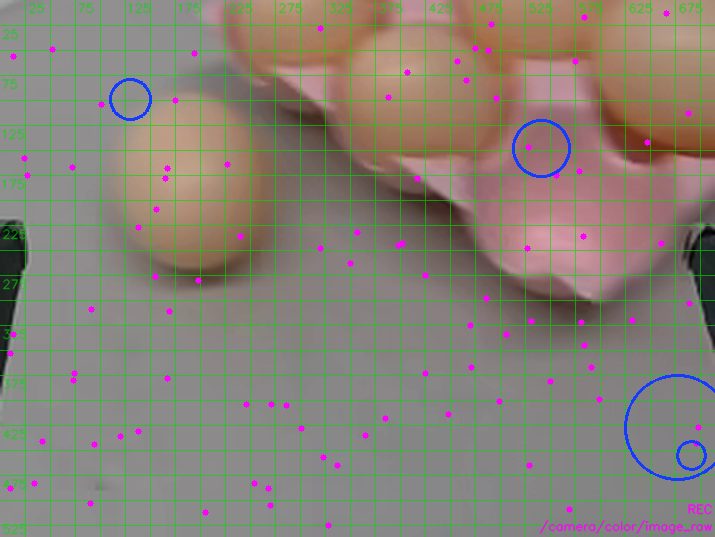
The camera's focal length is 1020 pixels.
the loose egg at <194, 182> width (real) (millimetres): 38
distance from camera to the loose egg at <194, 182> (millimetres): 235
